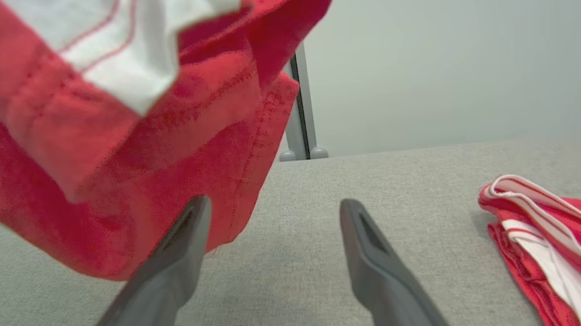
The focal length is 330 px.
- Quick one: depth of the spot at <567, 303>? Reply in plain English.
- The distance between the camera and the spot at <567, 303> comes out to 18 cm.
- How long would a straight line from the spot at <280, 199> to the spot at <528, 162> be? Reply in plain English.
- Between the spot at <280, 199> and the spot at <528, 162>, the distance is 26 cm.
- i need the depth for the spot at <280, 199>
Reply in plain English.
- Along the camera's viewing axis, the spot at <280, 199> is 35 cm out.
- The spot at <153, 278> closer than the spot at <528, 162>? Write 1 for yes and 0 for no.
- 1
